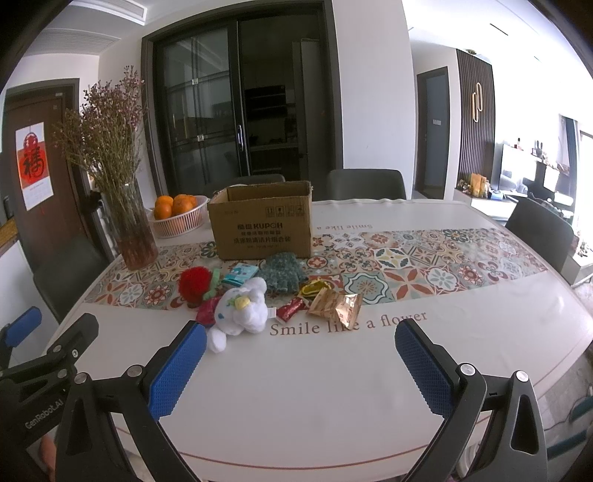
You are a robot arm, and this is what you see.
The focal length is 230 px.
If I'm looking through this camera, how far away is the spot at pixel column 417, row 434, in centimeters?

Roughly 18.8 cm.

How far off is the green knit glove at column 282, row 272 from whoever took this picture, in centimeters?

Depth: 44.9 cm.

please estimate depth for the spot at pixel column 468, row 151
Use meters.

Its depth is about 2.109 m.

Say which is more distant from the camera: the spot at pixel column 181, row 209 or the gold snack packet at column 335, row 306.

I think the spot at pixel column 181, row 209.

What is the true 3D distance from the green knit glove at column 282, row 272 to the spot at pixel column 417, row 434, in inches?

Straight line: 14.5 in.

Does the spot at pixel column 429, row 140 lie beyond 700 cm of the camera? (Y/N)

N

